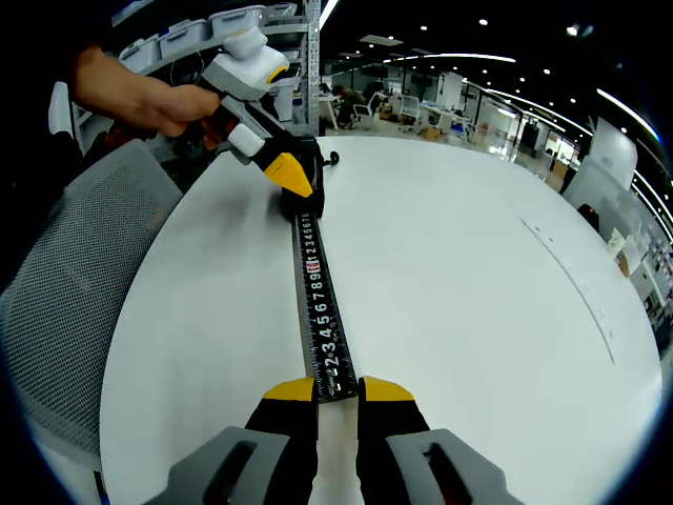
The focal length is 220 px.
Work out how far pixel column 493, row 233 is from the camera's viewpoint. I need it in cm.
25 centimetres.

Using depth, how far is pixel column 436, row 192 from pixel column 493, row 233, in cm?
11 centimetres.

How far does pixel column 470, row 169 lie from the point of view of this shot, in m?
0.43 metres.

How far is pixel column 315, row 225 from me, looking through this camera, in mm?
217 millimetres.

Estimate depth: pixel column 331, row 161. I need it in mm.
365 millimetres.

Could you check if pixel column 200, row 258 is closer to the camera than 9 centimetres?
No.

